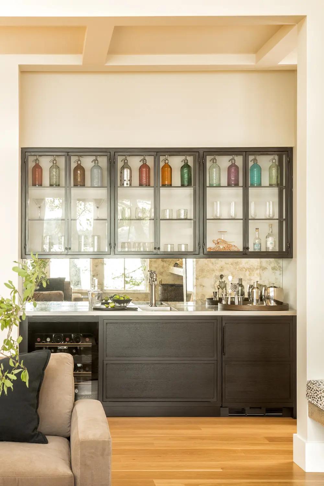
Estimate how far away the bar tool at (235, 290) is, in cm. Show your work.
Edges: (234, 283), (234, 304)
Actual size across the view: about 22.2 cm
Apparent size = 304 - 283 = 21 px
Focal length: about 480 px
Distance = focal length * actual size / apparent size = 480 * 22.2 / 21 = 507.4 cm
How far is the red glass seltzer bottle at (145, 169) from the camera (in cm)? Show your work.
Edges: (144, 156), (144, 186)
Actual size across the view: about 30.3 cm
Apparent size = 186 - 156 = 30 px
Distance = focal length * actual size / apparent size = 480 * 30.3 / 30 = 484.8 cm
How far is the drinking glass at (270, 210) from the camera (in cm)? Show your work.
Edges: (270, 200), (270, 218)
Actual size across the view: about 17.6 cm
Apparent size = 218 - 200 = 18 px
Distance = focal length * actual size / apparent size = 480 * 17.6 / 18 = 469.3 cm
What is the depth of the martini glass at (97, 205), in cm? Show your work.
Edges: (102, 198), (96, 217)
Actual size across the view: about 19.5 cm
Apparent size = sqrt((102 - 96)^2 + (217 - 198)^2) = 20 px
Distance = focal length * actual size / apparent size = 480 * 19.5 / 20 = 468.0 cm
